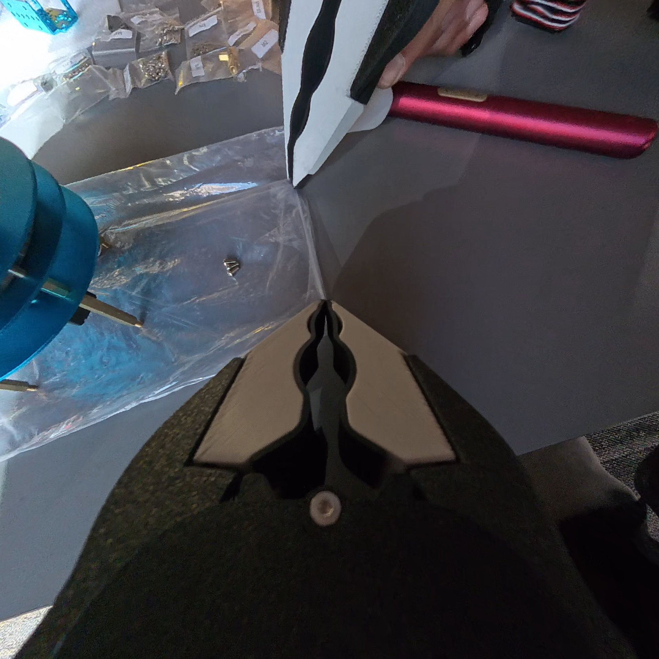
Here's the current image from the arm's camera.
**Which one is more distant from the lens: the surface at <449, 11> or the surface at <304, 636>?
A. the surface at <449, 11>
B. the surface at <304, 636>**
A. the surface at <449, 11>

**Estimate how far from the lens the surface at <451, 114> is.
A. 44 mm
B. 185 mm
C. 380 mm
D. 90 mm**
B. 185 mm

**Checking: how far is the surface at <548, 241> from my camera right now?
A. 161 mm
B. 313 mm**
A. 161 mm

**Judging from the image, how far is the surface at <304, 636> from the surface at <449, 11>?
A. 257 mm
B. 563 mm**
A. 257 mm

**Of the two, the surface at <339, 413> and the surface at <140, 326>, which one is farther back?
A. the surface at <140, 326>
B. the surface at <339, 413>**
A. the surface at <140, 326>

